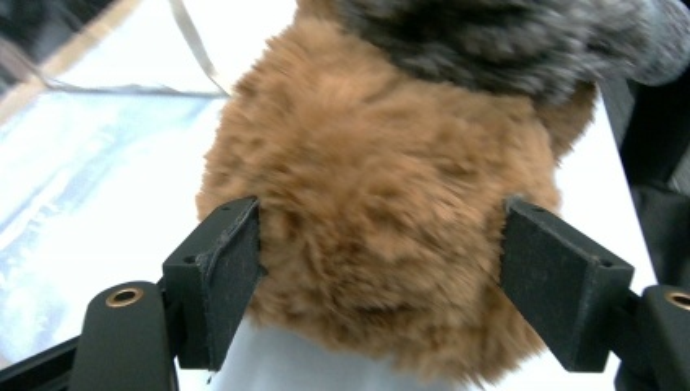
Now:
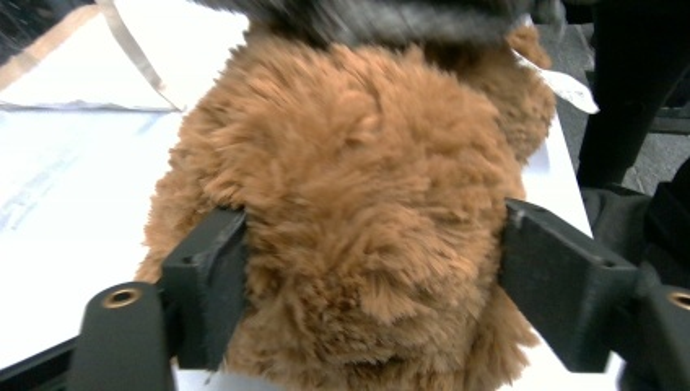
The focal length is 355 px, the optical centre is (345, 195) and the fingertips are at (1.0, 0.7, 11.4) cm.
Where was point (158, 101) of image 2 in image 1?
[209, 86]
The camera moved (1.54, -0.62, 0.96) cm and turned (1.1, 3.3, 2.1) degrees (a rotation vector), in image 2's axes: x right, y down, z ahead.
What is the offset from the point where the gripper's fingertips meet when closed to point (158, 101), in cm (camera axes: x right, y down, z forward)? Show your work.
Match in image 1: (209, 86)
Lens distortion: small
With the camera's turn undone = (209, 86) rotated by (-1.1, -3.3, -2.1) degrees = (182, 96)
Parallax in x = 182 - 158 = 24 px
Pixels from centre = 182 - 345 = -163 px
Depth = (focal length * move right - pixels from centre * move ahead) / parallax = (355 * 1.54 - (-163) * 0.96) / 24 = (546.7 - (-156.48)) / 24 = 703.18 / 24 = 29.3 cm
Right of the camera ~ -15.6 cm
Down from the camera ~ -7.8 cm
From the fingertips = (right, down, depth) - fingertips = (-15.6, -7.8, 29.3) - (1.0, 0.7, 11.4) = (-16.6, -8.5, 17.9) cm
Between the fingers? no
